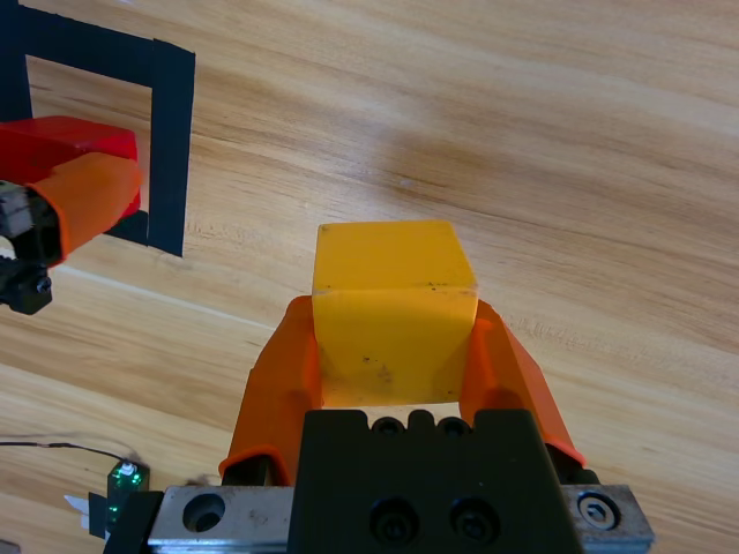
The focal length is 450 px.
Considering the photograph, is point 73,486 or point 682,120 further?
point 73,486

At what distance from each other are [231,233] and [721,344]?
25.5 cm

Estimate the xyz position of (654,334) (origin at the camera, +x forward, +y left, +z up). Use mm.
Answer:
(227, -144, -24)

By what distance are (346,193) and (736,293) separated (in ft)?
0.626

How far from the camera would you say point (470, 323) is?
0.394 ft

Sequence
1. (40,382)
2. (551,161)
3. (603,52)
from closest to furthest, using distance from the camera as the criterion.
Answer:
1. (603,52)
2. (551,161)
3. (40,382)

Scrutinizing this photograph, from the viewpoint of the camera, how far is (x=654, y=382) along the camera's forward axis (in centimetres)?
23.9

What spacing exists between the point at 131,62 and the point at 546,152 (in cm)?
19.1

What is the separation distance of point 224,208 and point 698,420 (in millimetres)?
279

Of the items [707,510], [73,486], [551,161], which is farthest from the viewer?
[73,486]

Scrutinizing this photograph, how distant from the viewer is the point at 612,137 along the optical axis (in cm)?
19.0

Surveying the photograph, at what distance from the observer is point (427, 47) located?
0.606ft

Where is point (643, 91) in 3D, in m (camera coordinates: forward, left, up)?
(0.181, -0.111, 0.079)

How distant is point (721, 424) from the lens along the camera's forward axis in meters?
0.245

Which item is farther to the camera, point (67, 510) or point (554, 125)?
point (67, 510)

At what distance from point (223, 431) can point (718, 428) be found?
295 millimetres

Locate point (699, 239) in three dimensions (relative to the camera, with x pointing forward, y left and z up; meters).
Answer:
(0.203, -0.150, 0.021)

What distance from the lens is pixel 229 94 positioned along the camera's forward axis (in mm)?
204

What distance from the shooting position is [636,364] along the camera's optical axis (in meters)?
0.236

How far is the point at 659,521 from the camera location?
11.11 inches

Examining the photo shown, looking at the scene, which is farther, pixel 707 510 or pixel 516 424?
pixel 707 510

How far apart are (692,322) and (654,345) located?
0.020 m

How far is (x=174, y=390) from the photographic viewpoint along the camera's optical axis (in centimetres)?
29.0
